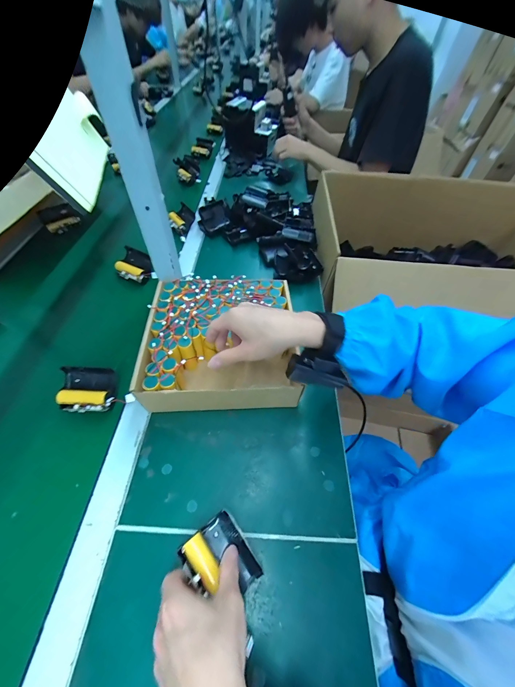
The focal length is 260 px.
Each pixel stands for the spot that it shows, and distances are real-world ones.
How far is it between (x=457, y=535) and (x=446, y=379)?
15.0cm

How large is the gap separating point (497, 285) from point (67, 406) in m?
0.77

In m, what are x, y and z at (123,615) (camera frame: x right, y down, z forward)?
(-0.145, 0.293, 0.285)

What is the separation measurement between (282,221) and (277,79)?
61.43 inches

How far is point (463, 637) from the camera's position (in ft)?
0.68

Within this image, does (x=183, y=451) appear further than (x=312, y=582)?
Yes

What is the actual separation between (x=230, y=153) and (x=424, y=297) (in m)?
1.00

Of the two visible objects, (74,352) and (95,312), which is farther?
(95,312)

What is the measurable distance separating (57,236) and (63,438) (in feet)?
1.79

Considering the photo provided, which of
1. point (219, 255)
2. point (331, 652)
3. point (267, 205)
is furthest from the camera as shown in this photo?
point (267, 205)

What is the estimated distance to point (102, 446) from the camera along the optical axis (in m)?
0.46

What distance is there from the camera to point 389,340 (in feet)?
1.00

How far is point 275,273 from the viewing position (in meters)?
0.59

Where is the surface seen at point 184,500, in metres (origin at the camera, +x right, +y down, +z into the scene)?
(-0.096, 0.205, 0.344)

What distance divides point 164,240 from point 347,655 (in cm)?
59.3

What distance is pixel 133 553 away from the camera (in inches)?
12.31

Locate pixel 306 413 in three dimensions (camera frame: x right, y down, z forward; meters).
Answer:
(0.076, 0.108, 0.410)

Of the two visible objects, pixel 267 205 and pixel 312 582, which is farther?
pixel 267 205

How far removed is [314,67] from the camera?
164.2 centimetres

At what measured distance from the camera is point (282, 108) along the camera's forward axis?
39.20 inches

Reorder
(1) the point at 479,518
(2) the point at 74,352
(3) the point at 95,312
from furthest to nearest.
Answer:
(3) the point at 95,312 > (2) the point at 74,352 > (1) the point at 479,518

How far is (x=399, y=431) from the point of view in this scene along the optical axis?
0.87 metres

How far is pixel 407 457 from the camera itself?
0.52m
